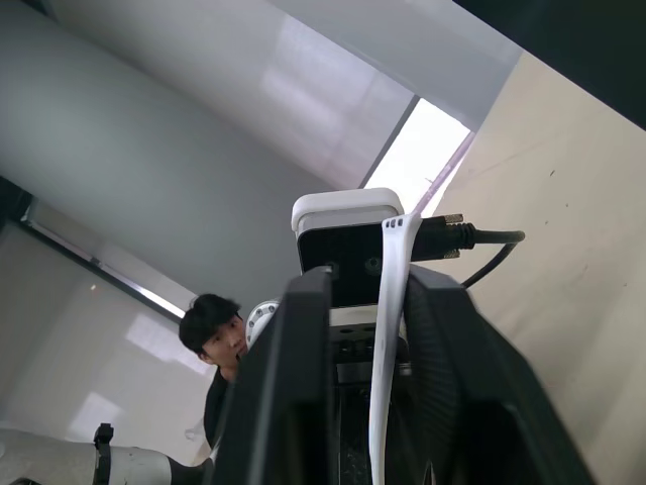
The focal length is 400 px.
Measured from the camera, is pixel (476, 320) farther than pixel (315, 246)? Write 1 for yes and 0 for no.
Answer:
0
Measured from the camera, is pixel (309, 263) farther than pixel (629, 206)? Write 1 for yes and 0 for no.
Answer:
0
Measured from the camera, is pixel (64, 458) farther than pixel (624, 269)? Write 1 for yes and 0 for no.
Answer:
1
